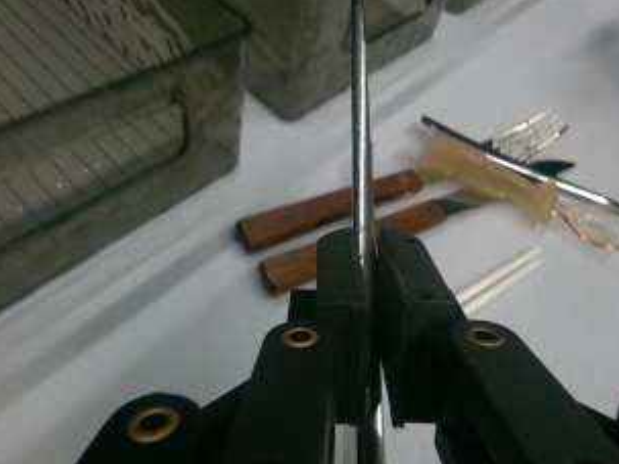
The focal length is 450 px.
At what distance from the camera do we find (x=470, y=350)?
2.63 inches

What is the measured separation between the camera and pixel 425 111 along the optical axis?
27.3cm

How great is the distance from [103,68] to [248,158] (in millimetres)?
97

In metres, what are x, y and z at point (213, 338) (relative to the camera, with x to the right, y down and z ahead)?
(-0.038, 0.042, 0.177)

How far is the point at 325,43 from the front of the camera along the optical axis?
8.53 inches

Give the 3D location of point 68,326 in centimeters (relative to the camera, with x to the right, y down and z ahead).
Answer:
(-9.2, 3.6, 17.1)

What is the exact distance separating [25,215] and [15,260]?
0.044m

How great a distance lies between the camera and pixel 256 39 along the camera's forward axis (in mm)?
223

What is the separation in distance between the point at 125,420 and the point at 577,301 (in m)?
0.221

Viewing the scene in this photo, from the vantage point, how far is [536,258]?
0.224 metres

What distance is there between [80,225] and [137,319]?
4.2 centimetres

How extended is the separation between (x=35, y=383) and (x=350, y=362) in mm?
135

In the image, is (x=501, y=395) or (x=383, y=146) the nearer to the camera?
(x=501, y=395)

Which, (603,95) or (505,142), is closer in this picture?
(505,142)

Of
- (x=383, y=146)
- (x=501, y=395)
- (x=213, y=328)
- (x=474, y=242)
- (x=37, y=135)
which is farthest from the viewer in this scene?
(x=383, y=146)

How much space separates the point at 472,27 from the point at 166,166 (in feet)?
0.898

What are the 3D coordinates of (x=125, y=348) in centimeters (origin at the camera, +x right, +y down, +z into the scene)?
(-7.0, 4.4, 17.0)

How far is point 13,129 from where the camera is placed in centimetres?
12.1

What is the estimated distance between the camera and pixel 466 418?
0.065 m

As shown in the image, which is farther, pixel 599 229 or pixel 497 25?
pixel 497 25

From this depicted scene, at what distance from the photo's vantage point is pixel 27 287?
0.558ft

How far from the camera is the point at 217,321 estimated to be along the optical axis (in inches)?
7.13

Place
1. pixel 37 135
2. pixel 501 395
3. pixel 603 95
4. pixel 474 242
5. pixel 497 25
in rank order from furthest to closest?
pixel 497 25 → pixel 603 95 → pixel 474 242 → pixel 37 135 → pixel 501 395
